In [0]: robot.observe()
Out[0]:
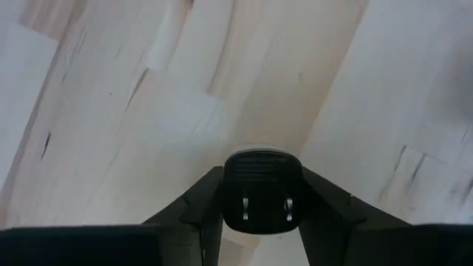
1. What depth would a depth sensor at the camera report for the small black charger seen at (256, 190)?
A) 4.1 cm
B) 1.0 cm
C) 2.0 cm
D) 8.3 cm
D) 8.3 cm
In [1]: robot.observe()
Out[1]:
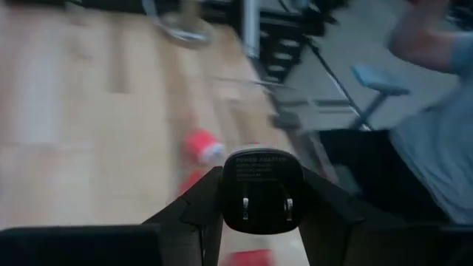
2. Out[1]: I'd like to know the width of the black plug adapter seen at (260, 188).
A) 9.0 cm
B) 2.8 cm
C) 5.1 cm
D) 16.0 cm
B) 2.8 cm
